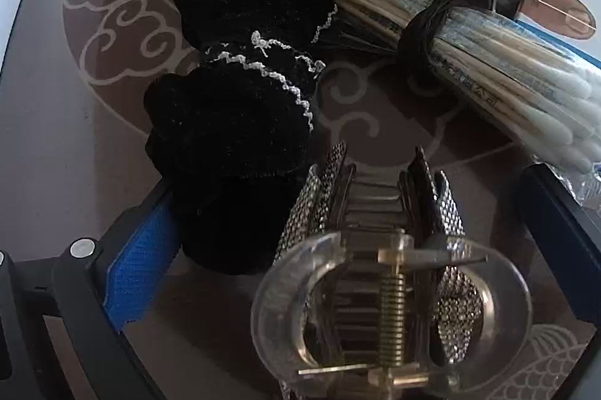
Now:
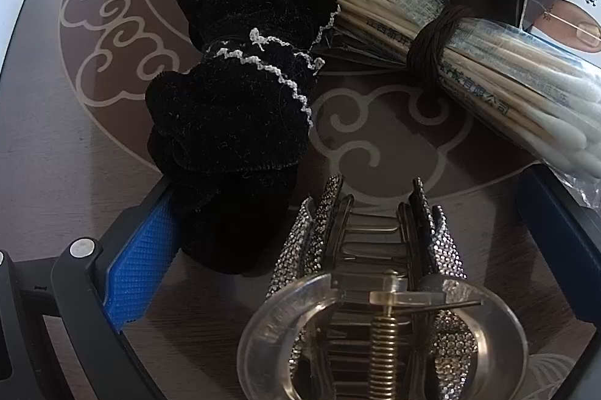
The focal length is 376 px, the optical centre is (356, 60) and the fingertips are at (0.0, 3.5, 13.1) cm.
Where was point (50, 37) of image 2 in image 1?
[53, 19]
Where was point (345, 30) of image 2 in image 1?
[339, 16]
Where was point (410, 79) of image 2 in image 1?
[402, 63]
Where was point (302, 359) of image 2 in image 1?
[309, 327]
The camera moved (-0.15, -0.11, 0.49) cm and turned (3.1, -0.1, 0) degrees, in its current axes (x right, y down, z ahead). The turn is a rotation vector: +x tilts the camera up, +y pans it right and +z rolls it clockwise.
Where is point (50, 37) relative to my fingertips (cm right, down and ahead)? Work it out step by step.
In image 1: (53, 19)
Lens distortion: too large to triangulate
Depth ≈ 15.5 cm
Right of the camera ≈ -16.7 cm
Down from the camera ≈ -1.3 cm
Offset = (right, down, depth) - fingertips = (-16.7, -1.3, 15.5) - (0.0, 3.5, 13.1) = (-16.7, -4.8, 2.4) cm
Is that point where the fingertips would close? no
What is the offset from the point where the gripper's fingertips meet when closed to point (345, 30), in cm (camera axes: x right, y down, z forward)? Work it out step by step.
In image 1: (339, 16)
Lens distortion: small
Without the rotation = (339, 16) rotated by (-3.1, 0.1, 0) degrees = (340, 37)
Shift in y = 37 - 30 = 7 px, too small to triangulate
Depth ≈ 13.7 cm
Right of the camera = (x - centre x) × depth / focal length = (345 - 356) × 13.7 / 376 = -0.4 cm
Down from the camera = (y - centre y) × depth / focal length = (30 - 60) × 13.7 / 376 = -1.1 cm
Offset = (right, down, depth) - fingertips = (-0.4, -1.1, 13.7) - (0.0, 3.5, 13.1) = (-0.4, -4.6, 0.6) cm
Is that point where the fingertips would close? no
